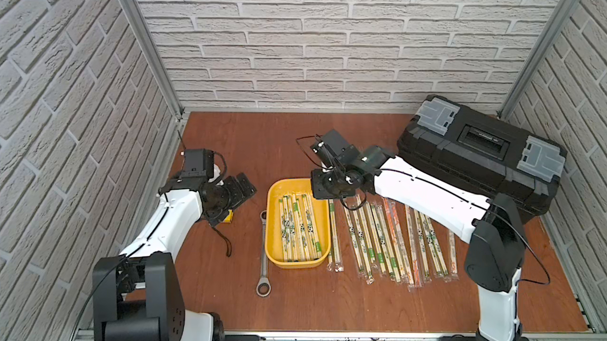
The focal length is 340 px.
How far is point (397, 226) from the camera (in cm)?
95.3
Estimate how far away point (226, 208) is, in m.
0.79
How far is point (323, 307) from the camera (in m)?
0.82
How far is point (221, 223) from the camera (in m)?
0.82
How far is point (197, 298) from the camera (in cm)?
83.2
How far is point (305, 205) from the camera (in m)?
0.99
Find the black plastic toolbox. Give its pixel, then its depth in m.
(487, 153), 0.898 m
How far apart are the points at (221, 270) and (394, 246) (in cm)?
45.4
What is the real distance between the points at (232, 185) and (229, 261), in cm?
22.6
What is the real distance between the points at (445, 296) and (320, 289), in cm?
30.6
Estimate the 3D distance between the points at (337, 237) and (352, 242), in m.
0.04
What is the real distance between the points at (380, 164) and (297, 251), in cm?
42.2
